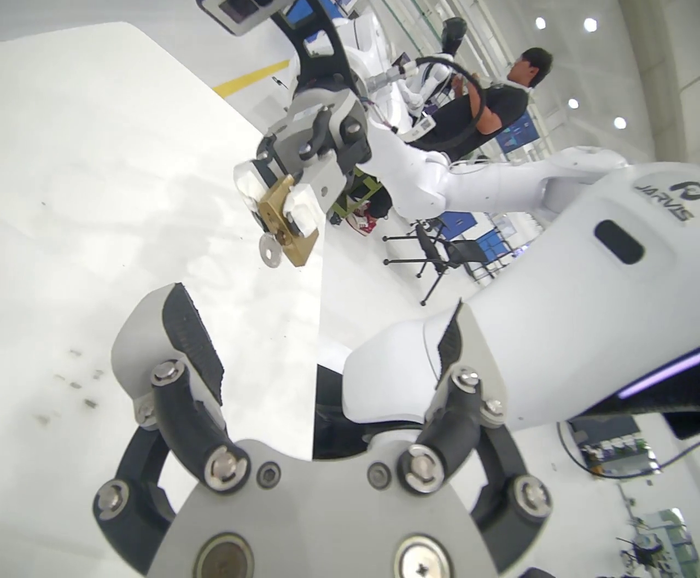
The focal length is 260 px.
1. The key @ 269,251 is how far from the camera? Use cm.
about 13.6 cm
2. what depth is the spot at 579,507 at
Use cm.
about 308.8 cm
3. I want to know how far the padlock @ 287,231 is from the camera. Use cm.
about 14.3 cm
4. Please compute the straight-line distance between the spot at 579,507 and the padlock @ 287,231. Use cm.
about 531.6 cm
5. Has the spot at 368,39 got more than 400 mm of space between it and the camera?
no
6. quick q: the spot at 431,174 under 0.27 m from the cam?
no
